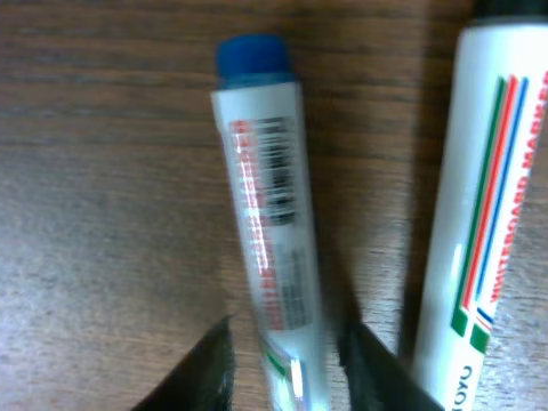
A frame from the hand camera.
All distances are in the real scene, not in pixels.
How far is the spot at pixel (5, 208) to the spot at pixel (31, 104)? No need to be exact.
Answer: Around 0.03 m.
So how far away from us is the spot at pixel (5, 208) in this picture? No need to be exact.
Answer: Its depth is about 0.10 m.
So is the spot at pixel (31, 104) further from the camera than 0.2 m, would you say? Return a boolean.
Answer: False
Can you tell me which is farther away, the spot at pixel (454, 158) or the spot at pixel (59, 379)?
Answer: It's the spot at pixel (59, 379).
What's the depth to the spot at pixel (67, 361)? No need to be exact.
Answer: 0.11 m or so.
